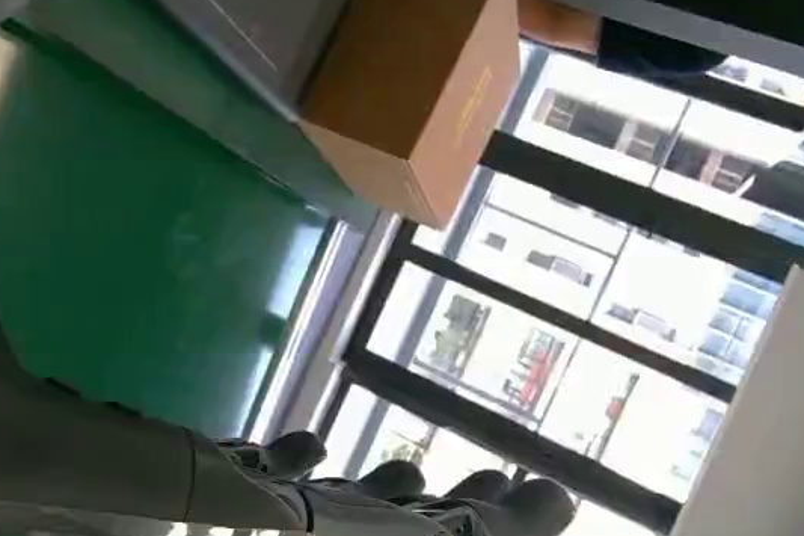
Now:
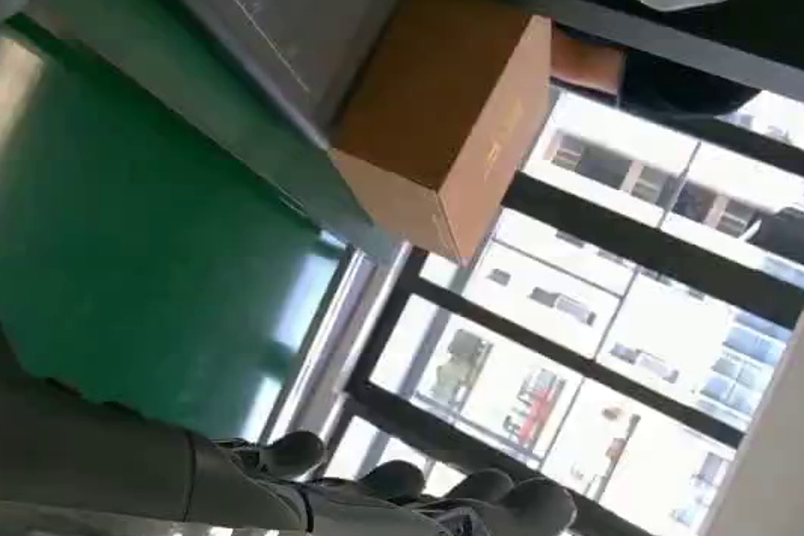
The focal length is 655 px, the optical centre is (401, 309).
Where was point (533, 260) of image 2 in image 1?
[527, 223]
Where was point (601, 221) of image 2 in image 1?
[592, 182]
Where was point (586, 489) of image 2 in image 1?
[586, 449]
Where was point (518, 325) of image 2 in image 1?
[513, 289]
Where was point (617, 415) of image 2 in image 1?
[616, 375]
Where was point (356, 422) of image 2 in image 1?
[355, 389]
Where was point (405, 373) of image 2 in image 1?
[402, 340]
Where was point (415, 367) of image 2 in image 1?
[412, 334]
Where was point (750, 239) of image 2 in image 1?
[744, 194]
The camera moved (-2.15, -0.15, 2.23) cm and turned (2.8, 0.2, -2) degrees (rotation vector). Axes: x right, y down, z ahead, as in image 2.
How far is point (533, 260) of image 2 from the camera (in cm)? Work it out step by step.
In image 1: (527, 223)
Lens distortion: small
Without the rotation = (527, 223) rotated by (-2.8, -0.2, 2) degrees = (526, 260)
Shift in x = 526 - 533 = -7 px, too small to triangulate
Depth by eye: about 280.7 cm
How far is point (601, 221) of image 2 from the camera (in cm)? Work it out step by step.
In image 1: (592, 182)
Lens distortion: small
Without the rotation = (592, 182) rotated by (-2.8, -0.2, 2) degrees = (592, 222)
Shift in x = 592 - 601 = -9 px, too small to triangulate
Depth by eye: about 274.3 cm
